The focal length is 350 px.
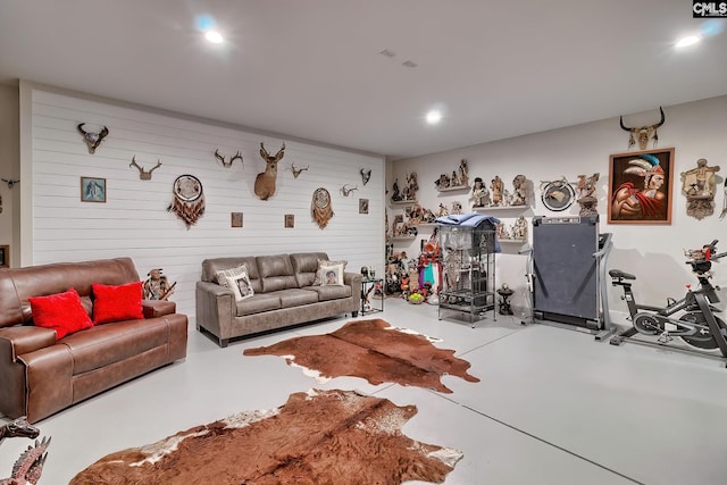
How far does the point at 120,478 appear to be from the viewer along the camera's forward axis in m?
2.00

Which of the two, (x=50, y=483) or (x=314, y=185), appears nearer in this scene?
(x=50, y=483)

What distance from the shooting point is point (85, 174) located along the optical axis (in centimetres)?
418

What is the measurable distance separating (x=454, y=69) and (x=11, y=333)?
434 cm

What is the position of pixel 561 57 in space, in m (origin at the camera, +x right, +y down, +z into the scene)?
(1.79, -1.68, 3.19)

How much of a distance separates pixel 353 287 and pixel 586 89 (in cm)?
396

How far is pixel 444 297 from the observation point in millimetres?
5754

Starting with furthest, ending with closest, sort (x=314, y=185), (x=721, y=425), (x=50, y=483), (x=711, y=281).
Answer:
(x=314, y=185)
(x=711, y=281)
(x=721, y=425)
(x=50, y=483)

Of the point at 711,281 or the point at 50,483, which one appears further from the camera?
the point at 711,281

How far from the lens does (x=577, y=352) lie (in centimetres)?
403

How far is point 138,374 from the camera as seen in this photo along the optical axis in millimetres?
3258

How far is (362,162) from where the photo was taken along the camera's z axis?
23.6 feet

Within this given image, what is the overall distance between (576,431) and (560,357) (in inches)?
61.9

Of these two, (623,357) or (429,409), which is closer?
(429,409)

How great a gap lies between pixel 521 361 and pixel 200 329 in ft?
13.3

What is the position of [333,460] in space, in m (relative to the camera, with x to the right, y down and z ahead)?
(-0.18, 1.33, 2.16)

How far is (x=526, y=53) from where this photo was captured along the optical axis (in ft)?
10.3

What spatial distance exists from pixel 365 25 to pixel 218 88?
205cm

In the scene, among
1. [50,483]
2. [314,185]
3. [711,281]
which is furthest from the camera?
[314,185]

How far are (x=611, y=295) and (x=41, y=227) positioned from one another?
729 cm

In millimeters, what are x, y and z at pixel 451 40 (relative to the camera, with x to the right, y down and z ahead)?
(730, -1676, 2926)

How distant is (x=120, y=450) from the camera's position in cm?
225

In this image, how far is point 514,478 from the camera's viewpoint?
201cm
